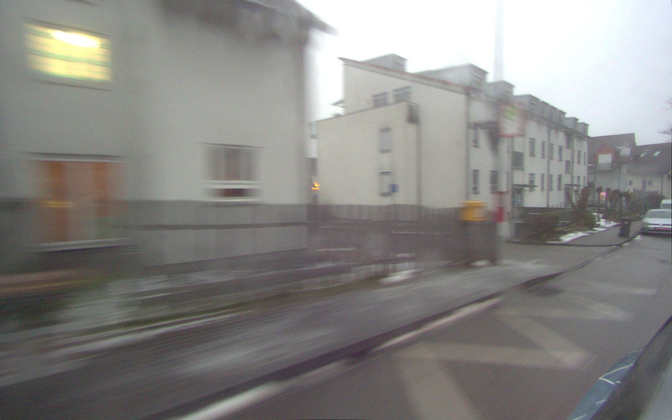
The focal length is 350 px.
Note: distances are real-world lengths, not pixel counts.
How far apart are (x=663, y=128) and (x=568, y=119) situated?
30.3m

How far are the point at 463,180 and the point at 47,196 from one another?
1899 centimetres

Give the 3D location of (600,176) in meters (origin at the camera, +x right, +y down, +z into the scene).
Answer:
(41.65, -4.45, 53.79)

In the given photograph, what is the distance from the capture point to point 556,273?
7.73 metres

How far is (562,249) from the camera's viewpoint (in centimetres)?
1214

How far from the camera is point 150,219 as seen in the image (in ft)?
12.3

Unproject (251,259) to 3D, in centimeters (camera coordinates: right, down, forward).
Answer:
(-160, 103, 692)

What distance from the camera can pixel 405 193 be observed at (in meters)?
21.7

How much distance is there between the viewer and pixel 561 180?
33.8 meters

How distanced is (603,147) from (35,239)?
6719 cm

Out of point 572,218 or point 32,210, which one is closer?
point 32,210

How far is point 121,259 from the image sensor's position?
353 cm

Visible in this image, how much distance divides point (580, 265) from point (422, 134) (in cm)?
1463

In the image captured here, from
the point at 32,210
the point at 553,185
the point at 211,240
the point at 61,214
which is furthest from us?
the point at 553,185

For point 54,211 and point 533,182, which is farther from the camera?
point 533,182

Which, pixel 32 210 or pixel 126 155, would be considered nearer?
pixel 32 210

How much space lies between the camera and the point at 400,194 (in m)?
21.9

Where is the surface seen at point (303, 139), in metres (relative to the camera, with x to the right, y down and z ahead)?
(-0.62, -1.43, 7.77)

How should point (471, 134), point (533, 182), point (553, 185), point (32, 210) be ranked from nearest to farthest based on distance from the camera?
point (32, 210), point (471, 134), point (533, 182), point (553, 185)

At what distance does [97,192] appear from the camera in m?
8.56

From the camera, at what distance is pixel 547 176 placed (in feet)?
100

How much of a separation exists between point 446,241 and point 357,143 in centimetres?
1762

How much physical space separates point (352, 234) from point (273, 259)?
1.86 meters
